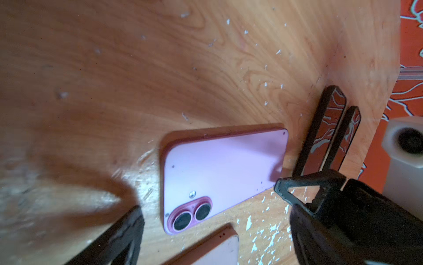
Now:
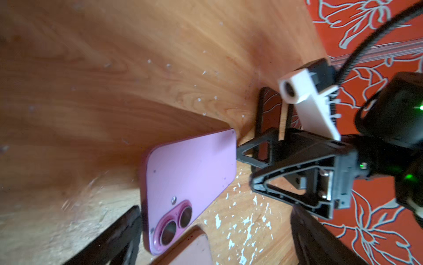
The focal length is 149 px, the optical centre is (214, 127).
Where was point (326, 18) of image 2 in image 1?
[418, 15]
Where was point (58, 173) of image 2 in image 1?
[113, 138]
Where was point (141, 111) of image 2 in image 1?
[206, 84]
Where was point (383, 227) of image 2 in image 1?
out of view
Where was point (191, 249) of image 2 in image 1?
[221, 248]
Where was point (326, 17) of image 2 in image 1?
[418, 13]
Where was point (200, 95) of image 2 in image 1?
[268, 79]
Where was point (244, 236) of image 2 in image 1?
[267, 242]
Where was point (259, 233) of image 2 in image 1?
[280, 243]
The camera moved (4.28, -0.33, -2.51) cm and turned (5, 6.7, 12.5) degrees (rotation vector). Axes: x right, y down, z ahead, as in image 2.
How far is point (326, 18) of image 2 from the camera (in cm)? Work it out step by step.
In image 1: (418, 15)
Lens distortion: small, but non-square pixels can throw off triangulation
Depth by eye: about 48.9 cm
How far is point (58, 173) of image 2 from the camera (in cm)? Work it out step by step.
In image 1: (113, 138)
Lens distortion: small
With the camera's turn undone = (113, 138) rotated by (-5, -6.7, -12.5) degrees = (90, 179)
Parallax in x = 90 - 58 = 32 px
Pixels from centre = 90 - 214 = -124 px
Depth = (focal length * move right - pixels from centre * move ahead) / parallax = (149 * 4.28 - (-124) * (-2.51)) / 32 = (637.72 - 311.24) / 32 = 326.48 / 32 = 10.2 cm
